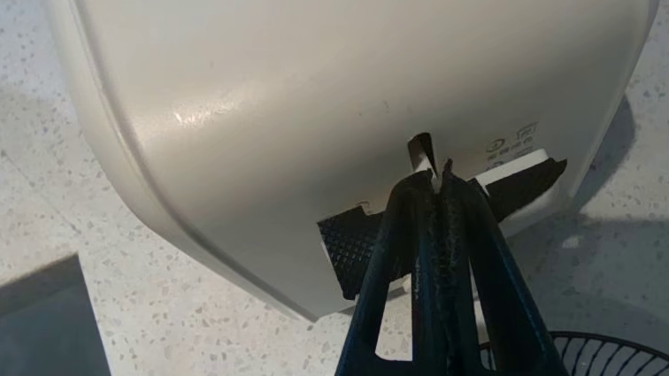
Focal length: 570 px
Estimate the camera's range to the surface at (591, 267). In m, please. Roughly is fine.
0.24
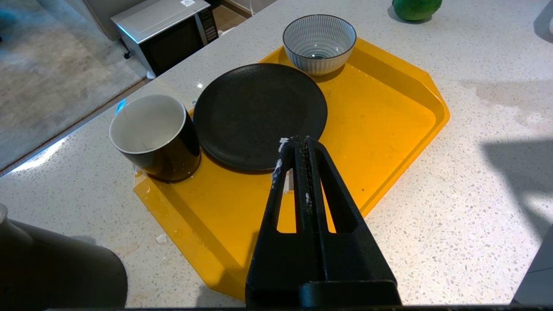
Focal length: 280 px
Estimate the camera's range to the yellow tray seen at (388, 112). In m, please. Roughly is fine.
0.44
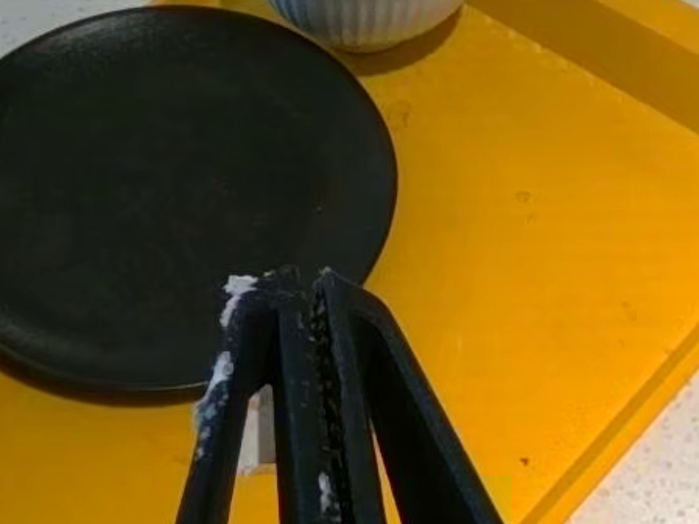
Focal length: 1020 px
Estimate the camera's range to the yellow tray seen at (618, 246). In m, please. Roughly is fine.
0.44
